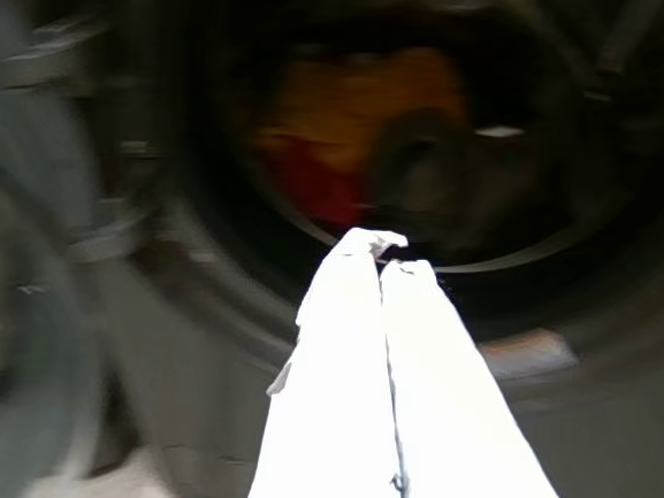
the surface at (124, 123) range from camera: 601 mm
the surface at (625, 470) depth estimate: 749 mm
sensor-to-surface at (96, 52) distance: 562 mm
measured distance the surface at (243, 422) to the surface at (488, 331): 269 mm
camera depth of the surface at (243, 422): 775 mm
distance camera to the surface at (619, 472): 753 mm
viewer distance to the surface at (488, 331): 687 mm
